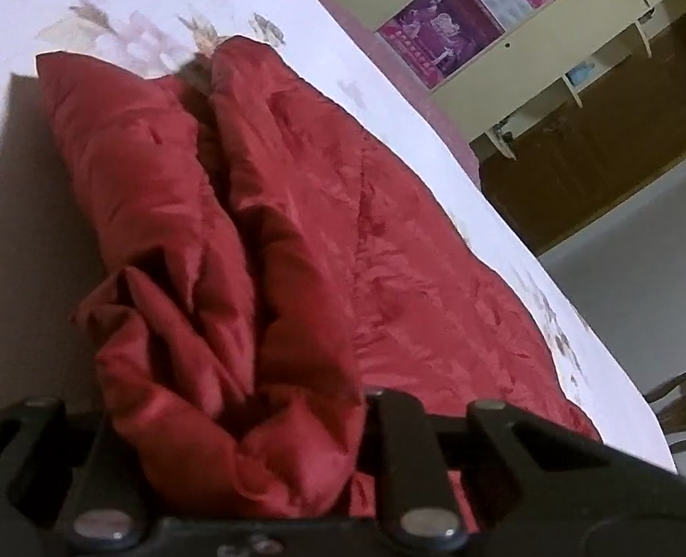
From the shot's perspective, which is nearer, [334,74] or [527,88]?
[334,74]

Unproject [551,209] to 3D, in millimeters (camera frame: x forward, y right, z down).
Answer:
(3326, 1322, -414)

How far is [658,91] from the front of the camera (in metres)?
2.75

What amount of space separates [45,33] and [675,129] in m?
3.56

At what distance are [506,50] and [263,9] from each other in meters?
2.23

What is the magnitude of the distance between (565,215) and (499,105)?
1.16m

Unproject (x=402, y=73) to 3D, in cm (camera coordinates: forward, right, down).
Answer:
(198.7, 23.7, -76.2)

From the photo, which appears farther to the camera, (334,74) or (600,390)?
(600,390)

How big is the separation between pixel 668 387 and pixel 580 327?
1.94 metres

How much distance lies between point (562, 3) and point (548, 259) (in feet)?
6.01

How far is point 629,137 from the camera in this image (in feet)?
9.74

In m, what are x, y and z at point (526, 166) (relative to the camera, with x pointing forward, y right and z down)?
(3.144, 1.099, -0.642)

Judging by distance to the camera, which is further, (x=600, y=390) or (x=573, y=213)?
(x=573, y=213)

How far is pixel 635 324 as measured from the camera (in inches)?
108.62

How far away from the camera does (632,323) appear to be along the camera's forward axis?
109.50 inches

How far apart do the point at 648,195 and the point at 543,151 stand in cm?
84.4

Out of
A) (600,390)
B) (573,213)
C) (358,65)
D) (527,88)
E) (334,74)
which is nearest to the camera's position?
(334,74)

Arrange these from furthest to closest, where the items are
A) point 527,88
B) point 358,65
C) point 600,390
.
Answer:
point 527,88, point 600,390, point 358,65

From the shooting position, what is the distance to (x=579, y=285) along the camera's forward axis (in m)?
3.26

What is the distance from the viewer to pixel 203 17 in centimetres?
32.3

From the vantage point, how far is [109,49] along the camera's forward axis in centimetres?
23.2

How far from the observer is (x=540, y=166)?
3139mm

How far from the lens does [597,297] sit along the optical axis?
121.63 inches
